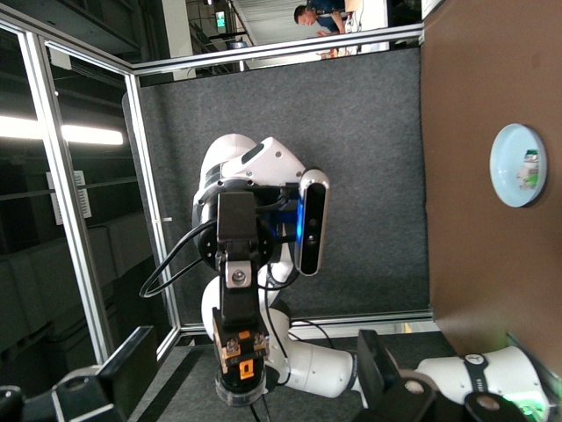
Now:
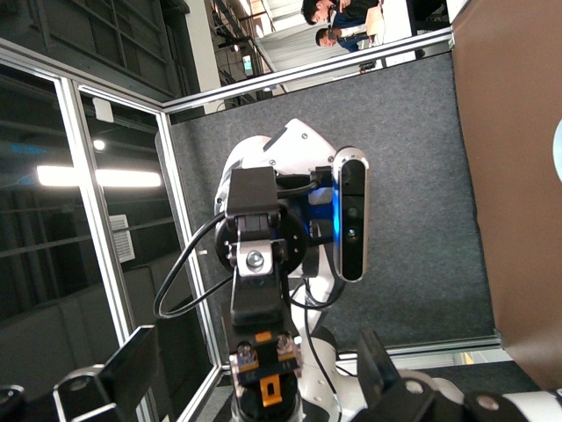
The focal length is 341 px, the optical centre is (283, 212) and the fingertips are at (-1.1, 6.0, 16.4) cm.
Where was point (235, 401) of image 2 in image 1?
[220, 373]
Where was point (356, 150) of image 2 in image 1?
[321, 174]
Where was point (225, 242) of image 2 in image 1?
[207, 243]
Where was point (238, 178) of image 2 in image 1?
[226, 205]
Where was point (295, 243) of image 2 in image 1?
[265, 247]
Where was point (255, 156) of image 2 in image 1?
[234, 166]
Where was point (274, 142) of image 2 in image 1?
[252, 157]
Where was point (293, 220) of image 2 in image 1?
[264, 228]
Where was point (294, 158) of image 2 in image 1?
[268, 172]
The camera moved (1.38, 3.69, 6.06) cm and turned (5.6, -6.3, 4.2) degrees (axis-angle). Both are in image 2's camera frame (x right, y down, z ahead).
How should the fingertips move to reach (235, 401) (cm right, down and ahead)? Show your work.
In image 1: (220, 373)
Lens distortion: small
Corrected for the turn = (220, 373) rotated by (-5.6, 6.3, -4.2) degrees = (269, 417)
Parallax in x = 269 - 235 = 34 px
Pixels from centre = 269 - 283 = -14 px
Depth = (focal length × move right - pixels from centre × move ahead) / parallax = (341 × 1.38 - (-14) × 6.06) / 34 = (470.58 - (-84.84)) / 34 = 555.42 / 34 = 16.3 cm
Right of the camera = (x - centre x) × depth / focal length = (235 - 283) × 16.3 / 341 = -2.3 cm
Down from the camera = (y - centre y) × depth / focal length = (401 - 212) × 16.3 / 341 = 9.0 cm
From the fingertips = (right, down, depth) - fingertips = (-2.3, 9.0, 16.3) - (-1.1, 6.0, 16.4) = (-1.2, 3.0, -0.1) cm
Would the fingertips close on that exact spot? no
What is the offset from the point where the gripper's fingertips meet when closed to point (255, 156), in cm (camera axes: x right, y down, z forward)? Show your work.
In image 1: (234, 166)
Lens distortion: small
Corrected for the turn = (234, 166) rotated by (-5.6, 6.3, -4.2) degrees = (270, 202)
Parallax in y = 202 - 156 = 46 px
Pixels from centre = 202 - 212 = -10 px
Depth = (focal length × move down - pixels from centre × move ahead) / parallax = (341 × 3.69 - (-10) × 6.06) / 46 = (1258.29 - (-60.6)) / 46 = 1318.89 / 46 = 28.7 cm
Right of the camera = (x - centre x) × depth / focal length = (255 - 283) × 28.7 / 341 = -2.4 cm
Down from the camera = (y - centre y) × depth / focal length = (156 - 212) × 28.7 / 341 = -4.7 cm
From the fingertips = (right, down, depth) - fingertips = (-2.4, -4.7, 28.7) - (-1.1, 6.0, 16.4) = (-1.3, -10.7, 12.3) cm
Would the fingertips close on that exact spot? no
